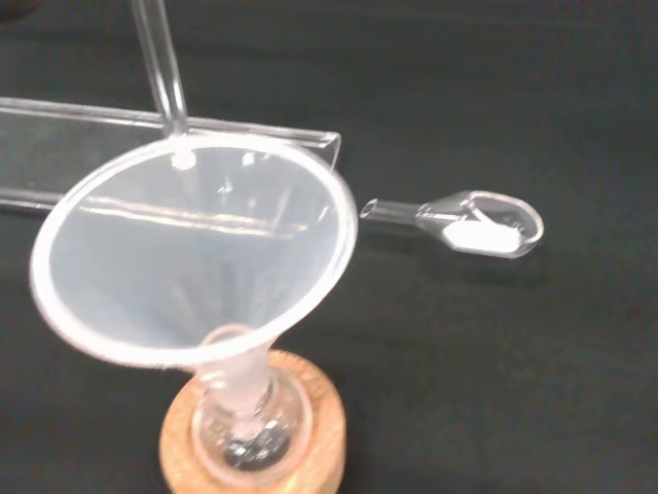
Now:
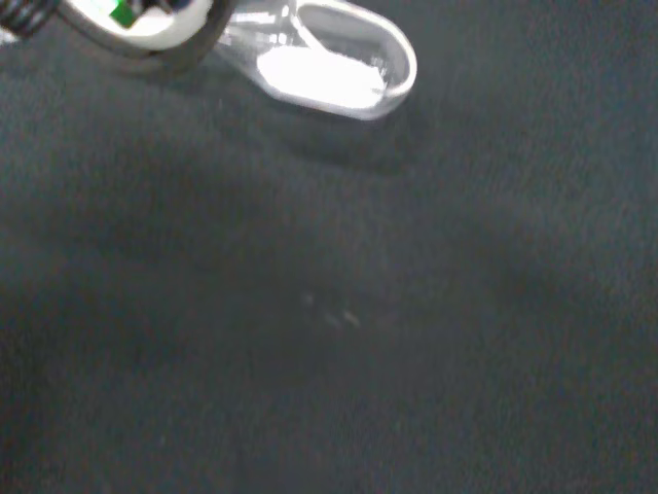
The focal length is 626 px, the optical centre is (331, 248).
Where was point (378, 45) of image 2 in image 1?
[515, 214]
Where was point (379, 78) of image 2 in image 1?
[518, 234]
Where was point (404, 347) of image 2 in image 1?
[565, 385]
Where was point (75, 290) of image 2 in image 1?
[371, 363]
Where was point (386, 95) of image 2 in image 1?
[524, 243]
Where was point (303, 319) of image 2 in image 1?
[501, 372]
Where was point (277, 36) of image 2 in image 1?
[455, 216]
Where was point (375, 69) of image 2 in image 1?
[515, 229]
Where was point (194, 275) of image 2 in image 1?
[433, 351]
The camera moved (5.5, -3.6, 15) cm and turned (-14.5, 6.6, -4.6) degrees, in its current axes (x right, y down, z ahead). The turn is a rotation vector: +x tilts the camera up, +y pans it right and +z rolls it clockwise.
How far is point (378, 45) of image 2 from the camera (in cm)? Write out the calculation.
Match in image 1: (515, 214)
Lens distortion: small
With the camera's turn undone = (515, 214) rotated by (14.5, -6.6, 4.6) degrees = (453, 65)
Shift in x = 453 - 378 = 75 px
Pixels from centre = 453 - 331 = 122 px
Depth = (focal length * move right - pixels from centre * move ahead) / shift = (626 * 5.5 - 122 * 15) / 75 = (3443 - 1830) / 75 = 1613 / 75 = 21.5 cm
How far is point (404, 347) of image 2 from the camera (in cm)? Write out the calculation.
Match in image 1: (565, 385)
Lens distortion: small
With the camera's turn undone = (565, 385) rotated by (14.5, -6.6, 4.6) degrees = (476, 237)
Shift in y = 237 - 347 = -110 px
Pixels from centre = 237 - 248 = -11 px
Depth = (focal length * move down - pixels from centre * move ahead) / shift = (626 * (-3.6) - (-11) * 15) / (-110) = (-2253.6 - (-165)) / (-110) = -2088.6 / (-110) = 19.0 cm
